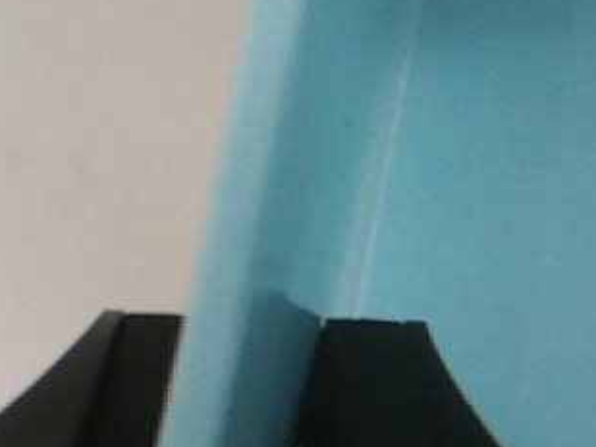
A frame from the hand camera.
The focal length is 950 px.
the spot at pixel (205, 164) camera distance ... 23 cm
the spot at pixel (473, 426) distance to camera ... 10 cm
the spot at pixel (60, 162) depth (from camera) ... 23 cm
